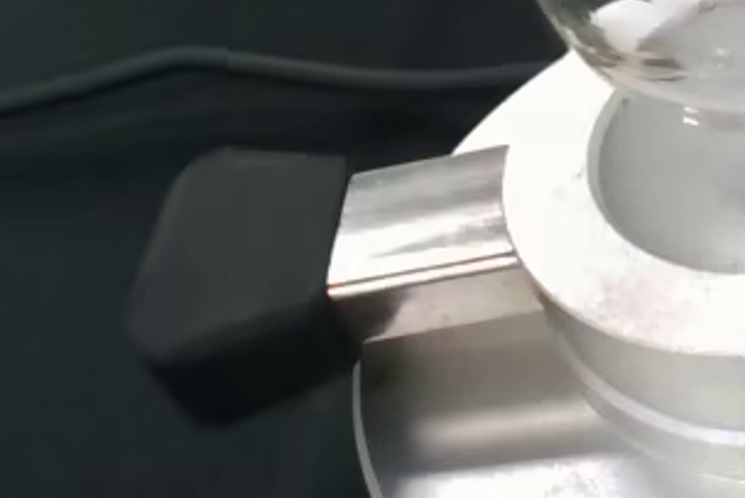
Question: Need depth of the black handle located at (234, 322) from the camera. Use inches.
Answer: About 8.3 inches from the camera.

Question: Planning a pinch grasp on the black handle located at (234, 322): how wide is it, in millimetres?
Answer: About 29 millimetres, judging by the image.

